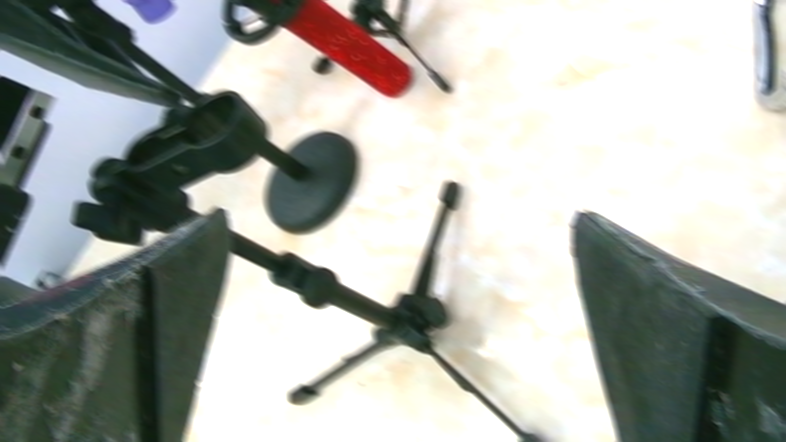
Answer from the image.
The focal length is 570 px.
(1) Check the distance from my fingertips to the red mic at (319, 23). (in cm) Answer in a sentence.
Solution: Measured at the fingertips, my distance to the red mic at (319, 23) is 37.1 cm.
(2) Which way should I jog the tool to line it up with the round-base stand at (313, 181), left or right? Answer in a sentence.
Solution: To reach the round-base stand at (313, 181), the hand has to go left.
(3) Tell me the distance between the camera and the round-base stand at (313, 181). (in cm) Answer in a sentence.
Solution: The camera depth at the round-base stand at (313, 181) is 55.2 cm.
